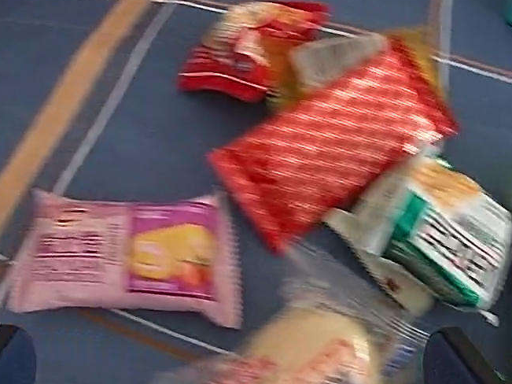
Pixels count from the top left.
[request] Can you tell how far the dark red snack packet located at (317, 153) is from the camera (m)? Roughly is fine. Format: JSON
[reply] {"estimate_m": 0.23}
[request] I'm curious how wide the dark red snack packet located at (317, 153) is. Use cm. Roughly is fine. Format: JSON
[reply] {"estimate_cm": 5}
